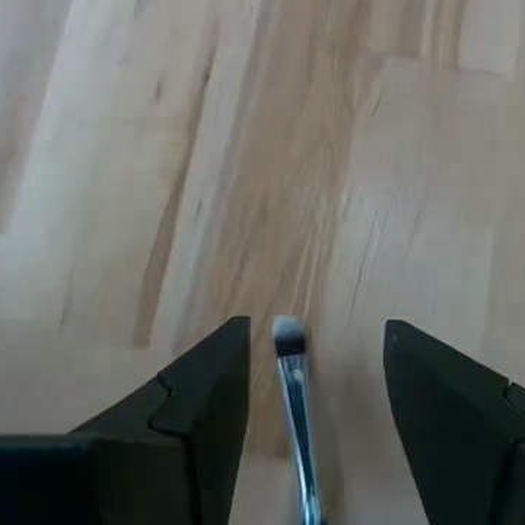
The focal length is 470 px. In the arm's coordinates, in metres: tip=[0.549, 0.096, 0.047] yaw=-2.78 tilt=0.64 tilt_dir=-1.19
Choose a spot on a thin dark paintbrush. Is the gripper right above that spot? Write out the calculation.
Thin dark paintbrush: pixel (298, 436)
Where the gripper would land: (316, 356)
Offset right in the image ≈ -0.006 m
Offset up in the image ≈ -0.020 m
Image right, in the arm's axes = (cos(yaw), sin(yaw)) = (cos(-2.78), sin(-2.78)) = (-0.935, -0.354)
Image up, in the arm's axes = (-sin(yaw), cos(yaw)) = (0.354, -0.935)
Move = offset right × image right + offset up × image up = -0.006 × (-0.935, -0.354) + (-0.020) × (0.354, -0.935) = (-0.001, 0.021) m
Goal = tip + move = (0.549, 0.096) + (-0.001, 0.021) = (0.548, 0.117) m
Length of the move = √((-0.001)² + 0.021²) = 0.021 m
Lined up (within 0.02 m)? 0.021 ≥ 0.02, so no
